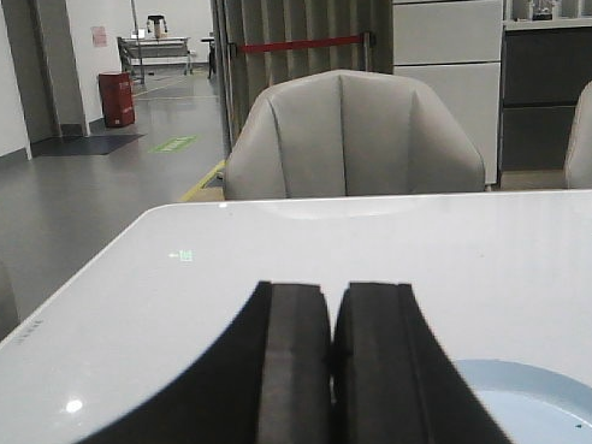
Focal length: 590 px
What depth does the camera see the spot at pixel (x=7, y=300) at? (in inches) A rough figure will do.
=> 30
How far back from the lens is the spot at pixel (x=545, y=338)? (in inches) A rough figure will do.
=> 20
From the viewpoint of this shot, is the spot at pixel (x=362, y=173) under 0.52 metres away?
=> no
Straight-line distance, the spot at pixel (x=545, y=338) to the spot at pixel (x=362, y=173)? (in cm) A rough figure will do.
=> 69
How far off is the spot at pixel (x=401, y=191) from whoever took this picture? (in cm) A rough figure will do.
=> 114
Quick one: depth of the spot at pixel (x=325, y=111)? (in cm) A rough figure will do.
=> 116
